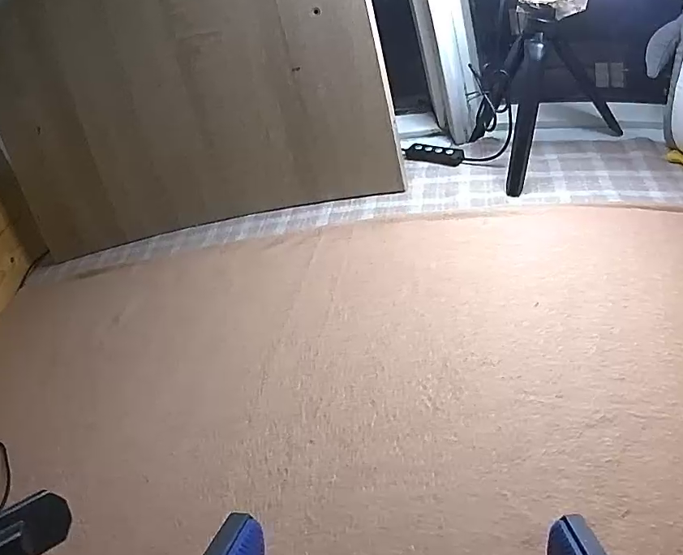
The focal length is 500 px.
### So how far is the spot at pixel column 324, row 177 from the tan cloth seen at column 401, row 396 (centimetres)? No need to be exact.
roughly 29 cm

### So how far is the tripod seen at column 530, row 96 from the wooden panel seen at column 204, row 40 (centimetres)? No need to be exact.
roughly 34 cm

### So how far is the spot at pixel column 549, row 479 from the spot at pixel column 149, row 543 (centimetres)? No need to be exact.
roughly 27 cm

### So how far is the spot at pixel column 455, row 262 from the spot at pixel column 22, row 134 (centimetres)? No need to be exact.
roughly 63 cm

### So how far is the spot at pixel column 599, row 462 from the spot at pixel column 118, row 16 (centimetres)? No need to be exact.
roughly 63 cm

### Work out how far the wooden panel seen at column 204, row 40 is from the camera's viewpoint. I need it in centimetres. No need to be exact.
roughly 49 cm

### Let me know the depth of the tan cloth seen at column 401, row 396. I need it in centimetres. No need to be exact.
roughly 33 cm

